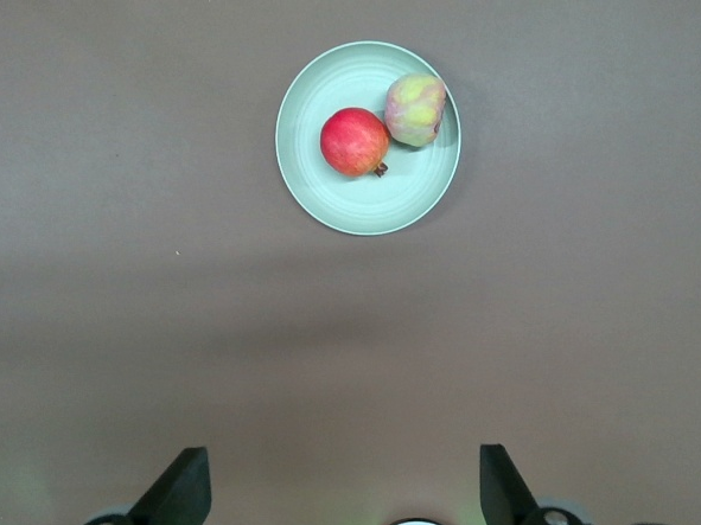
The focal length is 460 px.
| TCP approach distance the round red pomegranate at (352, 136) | 14.5 inches |
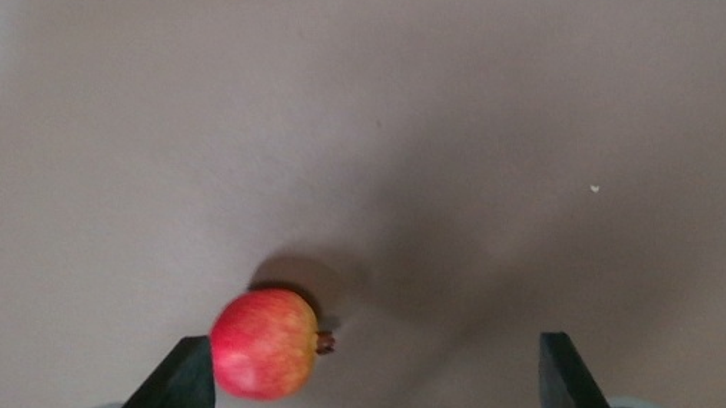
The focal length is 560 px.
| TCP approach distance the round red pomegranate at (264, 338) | 7.5 inches |
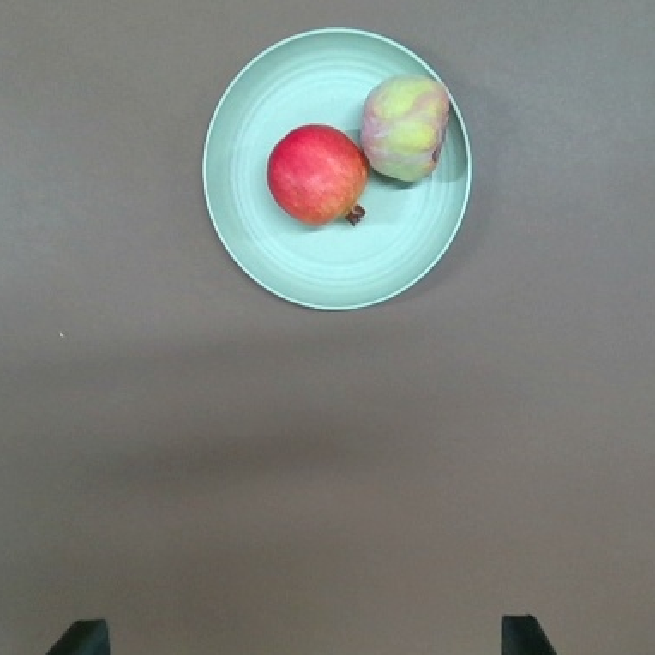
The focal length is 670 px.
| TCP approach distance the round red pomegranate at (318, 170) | 14.5 inches |
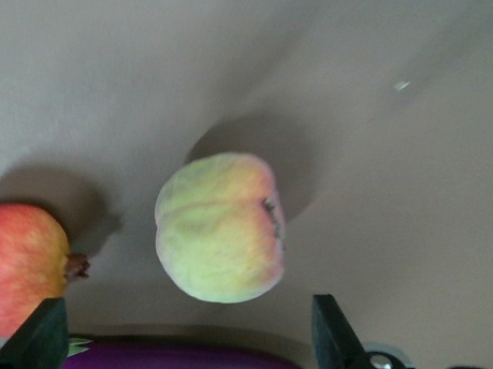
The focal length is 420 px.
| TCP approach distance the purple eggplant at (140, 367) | 4.7 inches |
